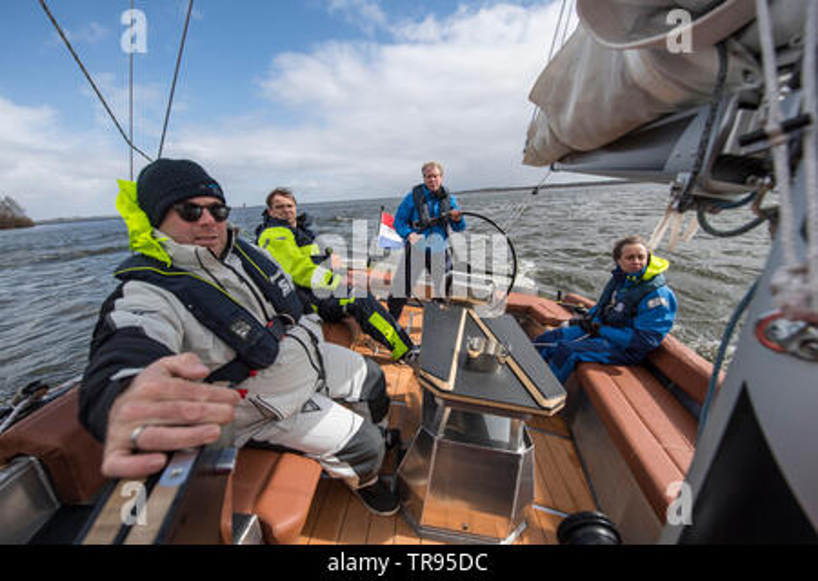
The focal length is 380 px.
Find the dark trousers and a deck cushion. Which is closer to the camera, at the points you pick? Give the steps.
Dark trousers: pixel (362, 316), depth: about 219.1 cm
Deck cushion: pixel (642, 425), depth: about 155.4 cm
Compare the depths: 155.4 < 219.1
Closer: deck cushion
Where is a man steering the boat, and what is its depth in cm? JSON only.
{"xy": [219, 344], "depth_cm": 114.9}
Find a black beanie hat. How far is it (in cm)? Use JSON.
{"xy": [171, 186], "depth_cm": 118.7}
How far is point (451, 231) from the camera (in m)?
3.08
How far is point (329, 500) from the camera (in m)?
1.53
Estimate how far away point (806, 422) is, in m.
0.56
